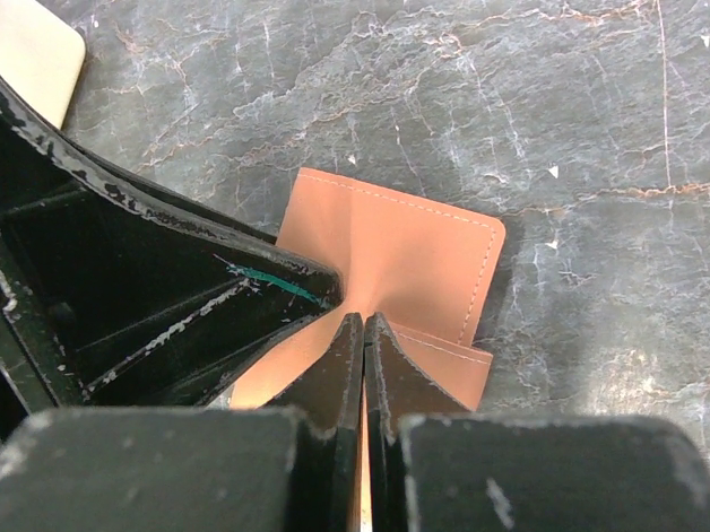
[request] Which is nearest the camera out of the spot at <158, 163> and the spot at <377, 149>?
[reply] the spot at <377, 149>
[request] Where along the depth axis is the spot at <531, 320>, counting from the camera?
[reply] about 15.5 centimeters
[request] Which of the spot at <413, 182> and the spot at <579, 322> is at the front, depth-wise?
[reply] the spot at <579, 322>
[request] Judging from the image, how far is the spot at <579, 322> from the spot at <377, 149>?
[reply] about 9.2 centimeters
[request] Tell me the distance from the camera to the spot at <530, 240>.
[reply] about 15.7 centimeters
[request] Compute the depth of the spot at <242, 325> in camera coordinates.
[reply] about 13.8 centimeters
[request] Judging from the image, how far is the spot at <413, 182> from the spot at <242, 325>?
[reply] about 8.0 centimeters
